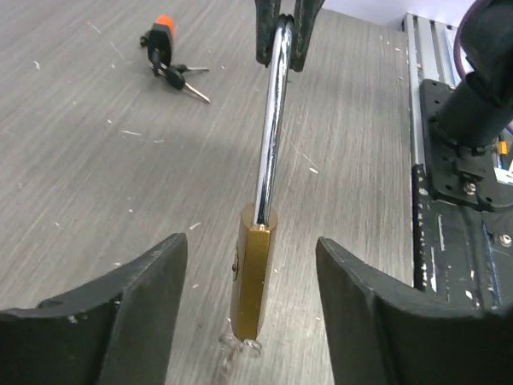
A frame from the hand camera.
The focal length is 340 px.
* **the key at <174, 78> lateral offset from the jaws:** 8.1 centimeters to the left
* **the key at <174, 78> forward separation from the gripper tips along the tool axis:** 23.2 centimeters
